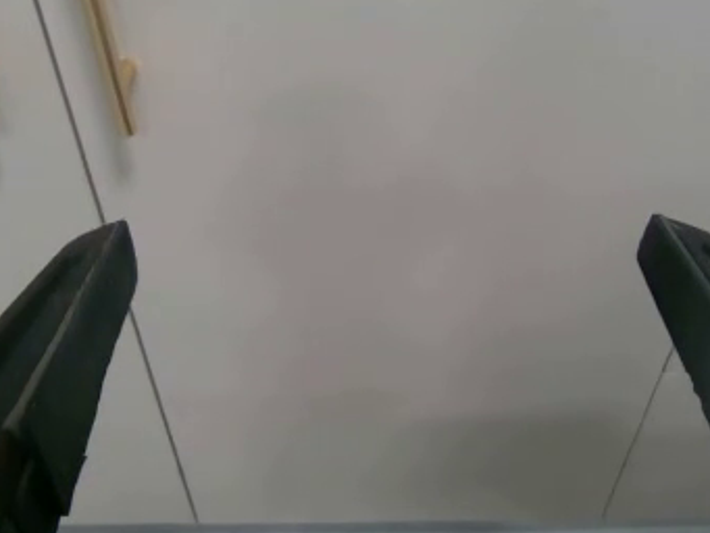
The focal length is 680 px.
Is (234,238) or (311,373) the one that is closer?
(234,238)

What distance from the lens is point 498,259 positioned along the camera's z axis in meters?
0.458

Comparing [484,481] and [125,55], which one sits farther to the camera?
[484,481]

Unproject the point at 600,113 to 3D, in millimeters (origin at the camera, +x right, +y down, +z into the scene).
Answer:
(138, -86, 384)

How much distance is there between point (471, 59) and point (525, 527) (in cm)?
64.2

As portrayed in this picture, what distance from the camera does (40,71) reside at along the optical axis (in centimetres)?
36.0

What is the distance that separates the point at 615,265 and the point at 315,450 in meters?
0.311

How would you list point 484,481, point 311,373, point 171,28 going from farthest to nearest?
point 484,481 > point 311,373 > point 171,28

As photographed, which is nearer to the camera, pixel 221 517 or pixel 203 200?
pixel 203 200

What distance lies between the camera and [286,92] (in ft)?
1.218

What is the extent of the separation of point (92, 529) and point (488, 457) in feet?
1.710

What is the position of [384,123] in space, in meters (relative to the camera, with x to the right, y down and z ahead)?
(0.016, -0.081, 0.386)

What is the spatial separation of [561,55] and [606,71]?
0.029 metres

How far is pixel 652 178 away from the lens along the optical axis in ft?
1.362

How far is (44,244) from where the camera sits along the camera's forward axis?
0.445 m

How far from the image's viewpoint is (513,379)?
1.796ft

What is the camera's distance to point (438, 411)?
576 mm

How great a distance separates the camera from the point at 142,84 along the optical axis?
1.200 feet

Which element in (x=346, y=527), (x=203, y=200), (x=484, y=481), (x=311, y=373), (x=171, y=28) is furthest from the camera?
(x=346, y=527)

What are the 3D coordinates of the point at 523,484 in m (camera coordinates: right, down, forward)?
(0.164, 0.211, 0.658)

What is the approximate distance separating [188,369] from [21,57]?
267 millimetres

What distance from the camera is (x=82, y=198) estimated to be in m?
0.419

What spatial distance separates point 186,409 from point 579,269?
0.337 meters
